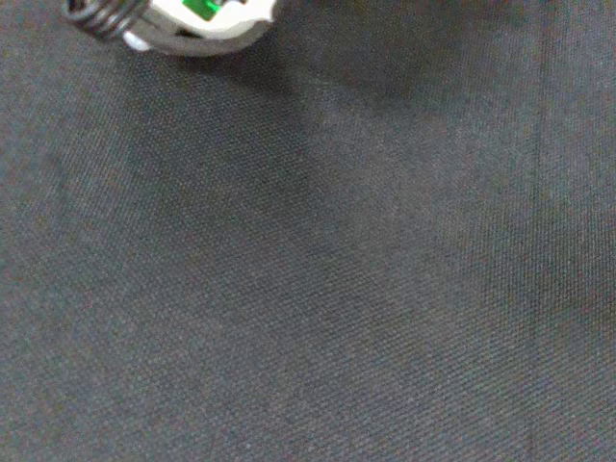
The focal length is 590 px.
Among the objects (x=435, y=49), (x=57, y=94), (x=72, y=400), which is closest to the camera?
(x=72, y=400)

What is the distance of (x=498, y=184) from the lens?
0.122 m

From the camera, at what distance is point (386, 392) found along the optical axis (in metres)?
0.101

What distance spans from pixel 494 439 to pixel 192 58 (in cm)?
9.2

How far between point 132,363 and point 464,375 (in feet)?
0.186

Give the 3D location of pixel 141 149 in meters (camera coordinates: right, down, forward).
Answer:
(-0.032, -0.016, 0.111)

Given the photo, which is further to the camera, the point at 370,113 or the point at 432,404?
the point at 370,113

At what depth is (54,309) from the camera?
0.319 ft

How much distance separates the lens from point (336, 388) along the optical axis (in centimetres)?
10.0

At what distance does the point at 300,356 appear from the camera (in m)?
0.101

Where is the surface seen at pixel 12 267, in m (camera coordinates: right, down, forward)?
(-0.050, 0.006, 0.099)

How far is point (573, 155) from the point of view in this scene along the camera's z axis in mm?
128

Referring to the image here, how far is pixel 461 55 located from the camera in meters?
0.134

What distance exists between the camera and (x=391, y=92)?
0.416ft

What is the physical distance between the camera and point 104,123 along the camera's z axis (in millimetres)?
112

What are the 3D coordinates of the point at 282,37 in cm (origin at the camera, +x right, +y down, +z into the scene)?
(-0.6, -4.2, 12.8)

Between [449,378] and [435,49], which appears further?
[435,49]

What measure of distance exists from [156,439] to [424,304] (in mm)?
51

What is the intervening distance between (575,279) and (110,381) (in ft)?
0.287

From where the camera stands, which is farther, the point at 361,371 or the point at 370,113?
the point at 370,113

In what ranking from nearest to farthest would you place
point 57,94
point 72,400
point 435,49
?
point 72,400, point 57,94, point 435,49
